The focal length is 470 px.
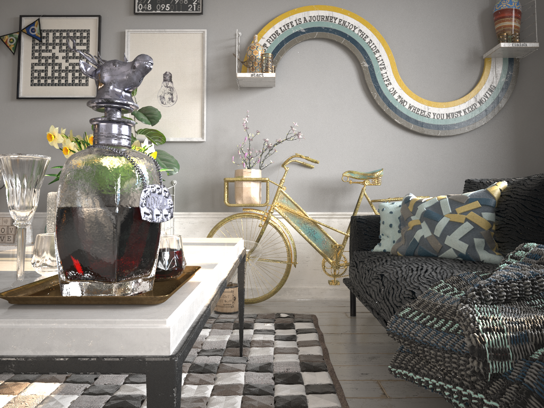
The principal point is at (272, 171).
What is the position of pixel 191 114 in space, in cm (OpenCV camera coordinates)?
(-57, -40, 331)

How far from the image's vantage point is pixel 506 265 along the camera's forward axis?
129 centimetres

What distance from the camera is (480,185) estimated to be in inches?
93.2

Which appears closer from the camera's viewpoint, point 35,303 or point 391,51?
point 35,303

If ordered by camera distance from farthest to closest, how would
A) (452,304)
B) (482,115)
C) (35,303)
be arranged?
(482,115), (452,304), (35,303)

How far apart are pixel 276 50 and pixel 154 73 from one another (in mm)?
882

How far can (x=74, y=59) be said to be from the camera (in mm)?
3344

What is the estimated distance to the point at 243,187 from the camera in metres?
3.04

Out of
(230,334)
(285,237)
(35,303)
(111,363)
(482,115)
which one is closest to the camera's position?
(111,363)

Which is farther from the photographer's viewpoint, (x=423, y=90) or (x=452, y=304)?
(x=423, y=90)

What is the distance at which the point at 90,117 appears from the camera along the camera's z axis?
334 cm

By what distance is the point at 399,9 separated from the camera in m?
3.38

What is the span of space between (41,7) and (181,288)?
3299mm

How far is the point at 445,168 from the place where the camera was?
331 centimetres

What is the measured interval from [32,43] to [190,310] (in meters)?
3.27

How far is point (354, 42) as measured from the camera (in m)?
3.33

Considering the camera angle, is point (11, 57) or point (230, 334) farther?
point (11, 57)

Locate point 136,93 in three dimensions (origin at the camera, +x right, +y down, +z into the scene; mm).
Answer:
(-957, -557, 3327)

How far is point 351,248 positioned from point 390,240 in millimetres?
317

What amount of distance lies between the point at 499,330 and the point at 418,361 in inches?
13.4

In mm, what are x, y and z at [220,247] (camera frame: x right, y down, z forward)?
(-173, 252, 1571)

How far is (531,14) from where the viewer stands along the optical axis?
3.38 m

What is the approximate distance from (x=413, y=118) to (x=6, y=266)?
2795mm
